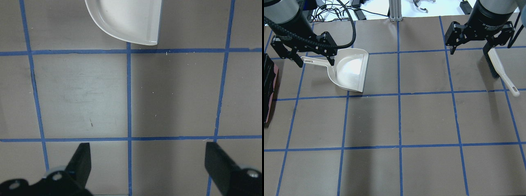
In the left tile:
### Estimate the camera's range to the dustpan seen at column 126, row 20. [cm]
~44.4 cm

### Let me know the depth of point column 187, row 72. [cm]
~48.3 cm

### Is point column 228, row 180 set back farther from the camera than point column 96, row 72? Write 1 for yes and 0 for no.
0

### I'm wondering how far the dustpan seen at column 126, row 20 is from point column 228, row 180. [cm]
~41.5 cm

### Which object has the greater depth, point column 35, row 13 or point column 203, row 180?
Point column 203, row 180

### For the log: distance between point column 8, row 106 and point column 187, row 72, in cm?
~47.5 cm

